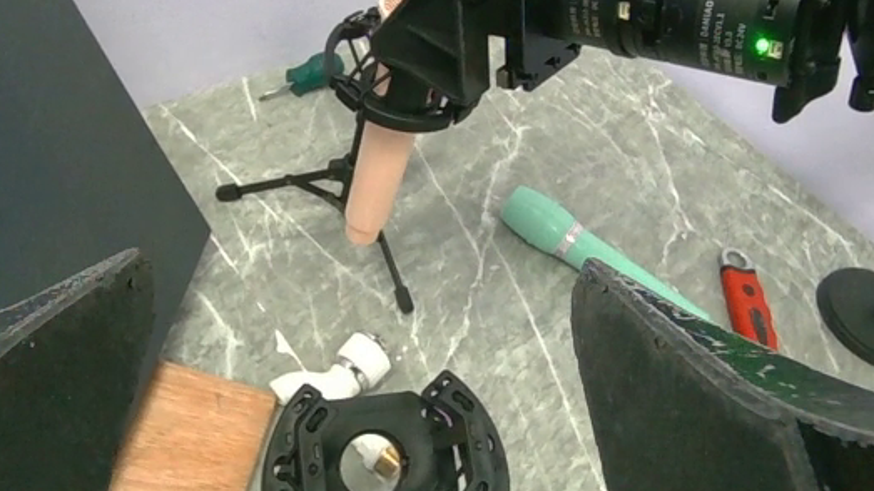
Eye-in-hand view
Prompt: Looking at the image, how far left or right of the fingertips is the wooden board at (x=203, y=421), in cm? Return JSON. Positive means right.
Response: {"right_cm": -12.4}

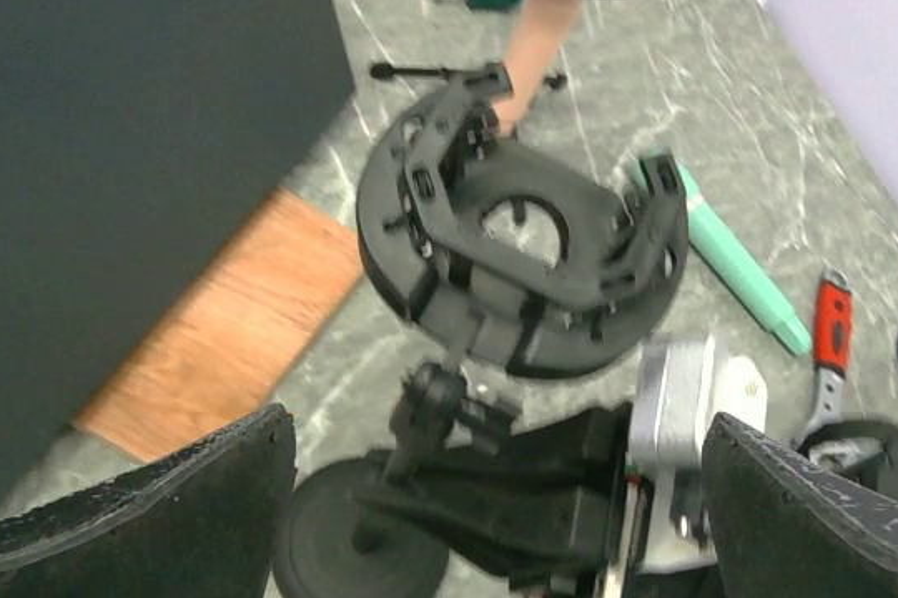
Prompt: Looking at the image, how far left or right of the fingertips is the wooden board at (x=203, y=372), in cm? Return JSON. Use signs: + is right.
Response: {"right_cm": -20.3}

